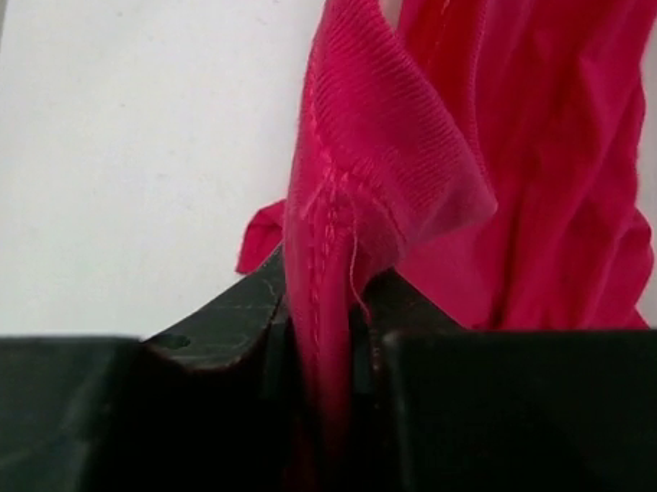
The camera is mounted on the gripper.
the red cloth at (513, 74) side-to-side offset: right 93 millimeters
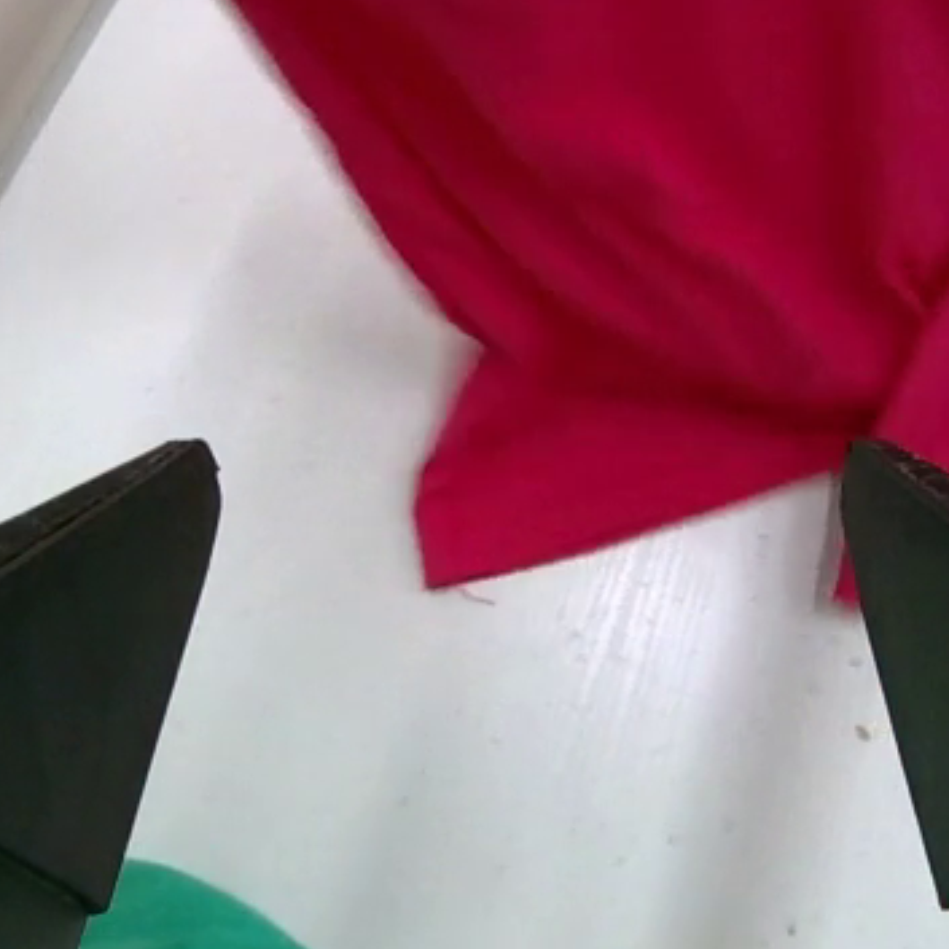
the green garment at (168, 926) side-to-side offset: left 135 millimeters
